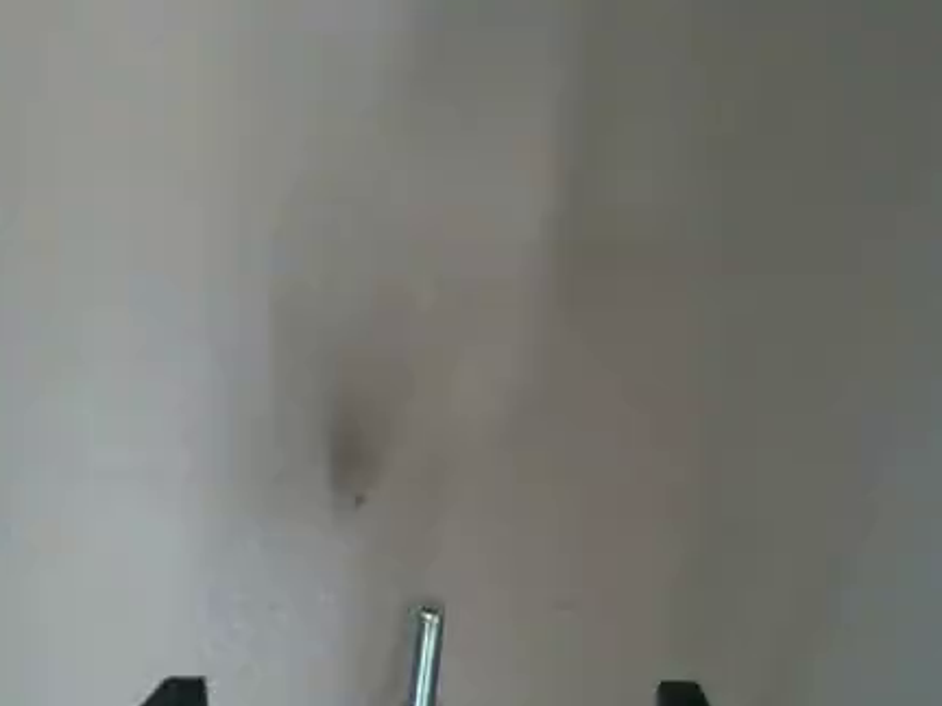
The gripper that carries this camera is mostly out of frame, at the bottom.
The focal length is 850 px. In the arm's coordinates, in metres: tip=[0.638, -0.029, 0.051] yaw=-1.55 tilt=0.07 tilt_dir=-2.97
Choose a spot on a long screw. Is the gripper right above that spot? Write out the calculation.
Long screw: at (417, 672)
Spot straight below the gripper: (449, 588)
Offset right in the picture ≈ -0.008 m
Offset up in the picture ≈ -0.023 m
Picture right, in the arm's axes = (cos(yaw), sin(yaw)) = (cos(-1.55), sin(-1.55)) = (0.021, -1.000)
Picture up, in the arm's axes = (-sin(yaw), cos(yaw)) = (1.000, 0.021)
Move = offset right × picture right + offset up × picture up = -0.008 × (0.021, -1.000) + (-0.023) × (1.000, 0.021) = (-0.023, 0.008) m
Goal = tip + move = (0.638, -0.029) + (-0.023, 0.008) = (0.615, -0.021) m
Distance to move = √((-0.023)² + 0.008²) = 0.024 m
Lined up (within 0.02 m)? 0.024 ≥ 0.02, so no
